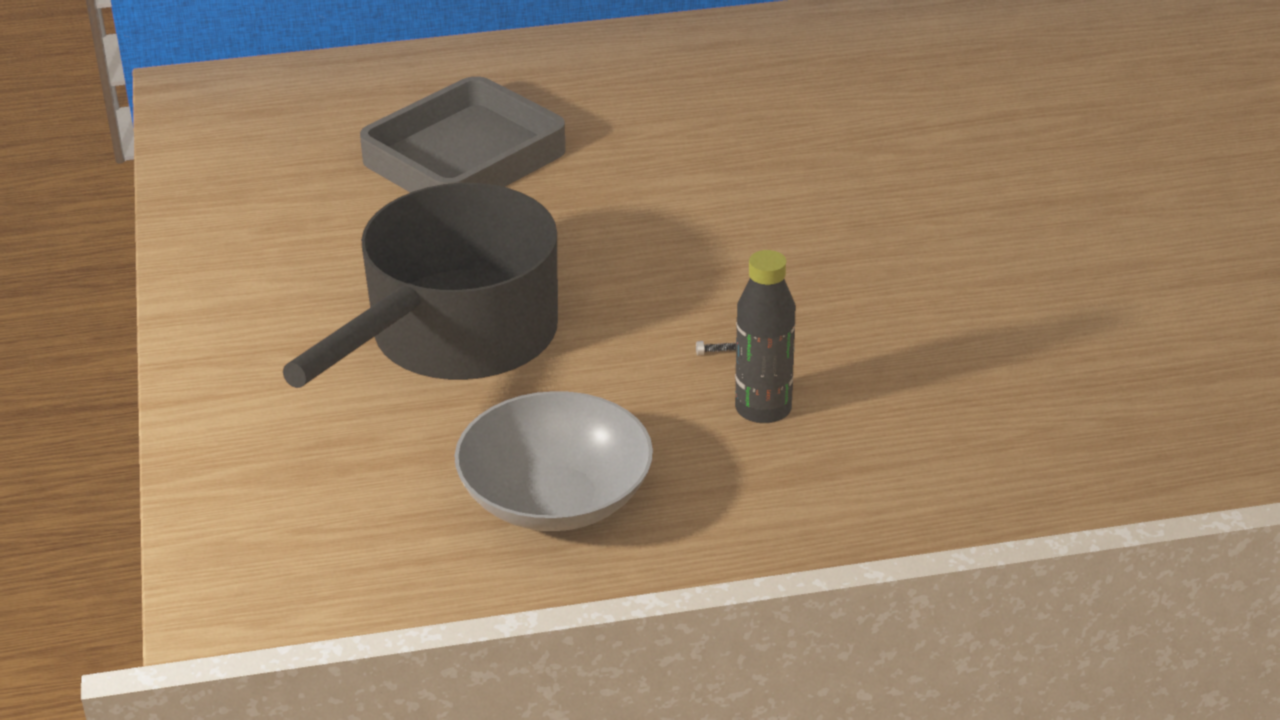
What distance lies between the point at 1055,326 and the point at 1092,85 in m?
0.435

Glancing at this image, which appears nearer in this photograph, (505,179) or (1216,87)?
(505,179)

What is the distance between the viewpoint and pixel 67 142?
3953 mm

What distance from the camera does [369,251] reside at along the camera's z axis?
1896 mm

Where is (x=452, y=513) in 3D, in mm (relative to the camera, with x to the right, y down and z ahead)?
(-150, 123, 1729)

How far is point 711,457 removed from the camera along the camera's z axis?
1781 millimetres

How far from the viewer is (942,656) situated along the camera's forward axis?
1427 millimetres

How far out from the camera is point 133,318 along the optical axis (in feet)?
11.529

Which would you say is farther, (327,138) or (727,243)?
(327,138)

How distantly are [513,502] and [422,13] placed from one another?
787 mm

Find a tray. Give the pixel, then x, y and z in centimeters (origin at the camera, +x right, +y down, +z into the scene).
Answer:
[463, 137], at (-17.8, -22.5, 218.1)

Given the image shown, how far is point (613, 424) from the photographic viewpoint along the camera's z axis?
5.797 ft

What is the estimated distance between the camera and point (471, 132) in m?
2.189

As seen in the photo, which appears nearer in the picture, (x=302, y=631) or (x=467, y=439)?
(x=302, y=631)

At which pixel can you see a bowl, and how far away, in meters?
[553, 459], 1.774 meters

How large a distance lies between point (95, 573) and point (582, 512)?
1559 millimetres

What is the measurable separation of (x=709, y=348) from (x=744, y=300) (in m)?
0.136

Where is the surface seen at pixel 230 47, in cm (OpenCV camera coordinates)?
(-43.8, -33.5, 231.4)

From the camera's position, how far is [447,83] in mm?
2274
